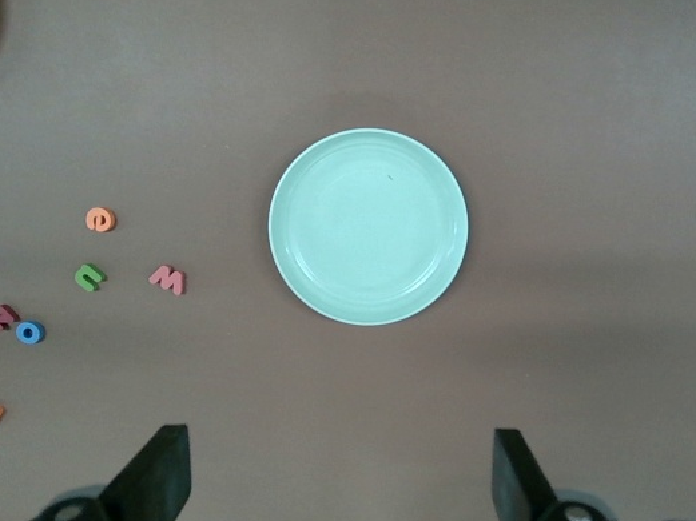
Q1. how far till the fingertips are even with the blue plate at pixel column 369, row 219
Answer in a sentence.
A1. The blue plate lies ahead of the gripper tips, along the gripper axis, by 377 millimetres.

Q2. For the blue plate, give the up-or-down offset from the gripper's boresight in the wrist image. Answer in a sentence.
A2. In the tool frame, the up-or-down offset from the tool line to the blue plate is 50 millimetres up.

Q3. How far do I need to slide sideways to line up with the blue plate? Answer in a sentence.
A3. The sideways correction needed to align the end effector with the blue plate is 3 millimetres to the right.

